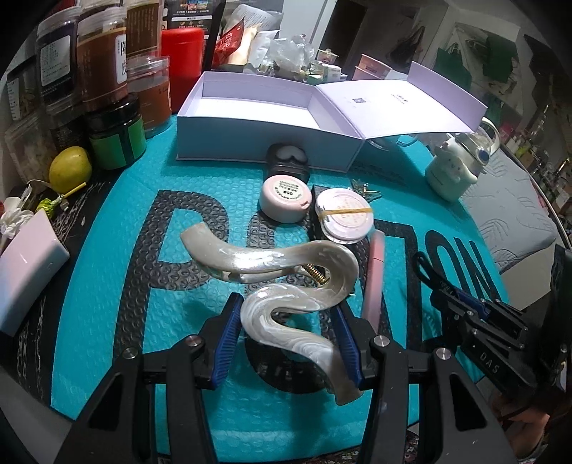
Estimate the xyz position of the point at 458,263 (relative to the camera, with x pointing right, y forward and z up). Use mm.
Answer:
(265, 255, -35)

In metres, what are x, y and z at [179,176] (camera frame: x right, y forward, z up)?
(-0.112, 0.210, 0.069)

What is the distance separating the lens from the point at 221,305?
148 mm

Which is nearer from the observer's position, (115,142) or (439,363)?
(439,363)

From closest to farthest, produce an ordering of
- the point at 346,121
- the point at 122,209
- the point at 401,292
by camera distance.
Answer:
the point at 122,209 < the point at 401,292 < the point at 346,121

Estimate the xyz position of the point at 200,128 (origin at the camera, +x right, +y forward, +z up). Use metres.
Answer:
(-0.089, 0.198, 0.119)

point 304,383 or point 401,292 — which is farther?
point 401,292

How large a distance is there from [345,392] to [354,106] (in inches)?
14.14

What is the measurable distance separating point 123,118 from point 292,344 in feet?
0.85

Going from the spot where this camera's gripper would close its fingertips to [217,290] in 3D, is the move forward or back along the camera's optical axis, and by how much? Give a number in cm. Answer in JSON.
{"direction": "forward", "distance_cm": 2.3}

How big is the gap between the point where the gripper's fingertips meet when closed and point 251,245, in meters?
0.07

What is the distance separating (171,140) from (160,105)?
56 mm

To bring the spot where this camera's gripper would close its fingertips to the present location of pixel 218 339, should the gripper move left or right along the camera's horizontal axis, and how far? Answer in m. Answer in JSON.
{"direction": "left", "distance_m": 0.026}

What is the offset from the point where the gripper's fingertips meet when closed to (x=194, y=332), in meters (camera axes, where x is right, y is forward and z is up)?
(-0.060, 0.000, -0.027)

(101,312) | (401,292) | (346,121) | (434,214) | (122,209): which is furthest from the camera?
(434,214)

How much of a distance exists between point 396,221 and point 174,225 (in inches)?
10.01

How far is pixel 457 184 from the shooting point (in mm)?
304

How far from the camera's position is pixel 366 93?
1.016 feet

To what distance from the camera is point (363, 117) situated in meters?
0.27

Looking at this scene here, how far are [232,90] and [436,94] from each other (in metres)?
0.40

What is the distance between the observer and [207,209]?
7.69 inches

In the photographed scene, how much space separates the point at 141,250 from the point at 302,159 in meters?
0.18

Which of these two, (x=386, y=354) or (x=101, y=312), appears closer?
(x=386, y=354)

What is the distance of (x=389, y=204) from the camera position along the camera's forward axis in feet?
0.90

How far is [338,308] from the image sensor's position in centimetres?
10.3

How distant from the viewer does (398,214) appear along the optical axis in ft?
0.88

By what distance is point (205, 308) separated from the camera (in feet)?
0.47
